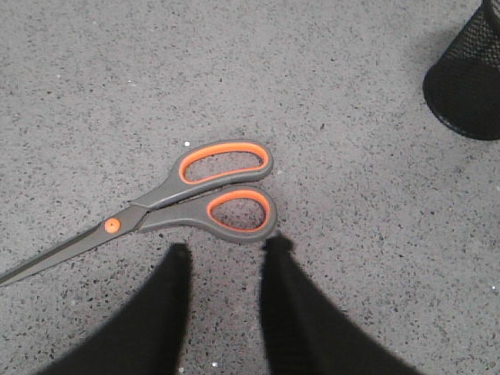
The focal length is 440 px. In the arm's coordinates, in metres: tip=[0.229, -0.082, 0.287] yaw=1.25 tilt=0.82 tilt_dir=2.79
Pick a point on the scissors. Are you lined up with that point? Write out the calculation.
Scissors: pixel (165, 208)
Going straight down, the gripper lands at: (208, 331)
Offset right in the image ≈ -0.032 m
Offset up in the image ≈ 0.078 m
Image right, in the arm's axes = (cos(yaw), sin(yaw)) = (cos(1.25), sin(1.25)) = (0.315, 0.949)
Image up, in the arm's axes = (-sin(yaw), cos(yaw)) = (-0.949, 0.315)
Move = offset right × image right + offset up × image up = -0.032 × (0.315, 0.949) + 0.078 × (-0.949, 0.315) = (-0.084, -0.006) m
Target = tip + move = (0.229, -0.082) + (-0.084, -0.006) = (0.145, -0.088) m
Length of the move = √((-0.084)² + (-0.006)²) = 0.084 m
Lined up (within 0.02 m)? 0.084 ≥ 0.02, so no
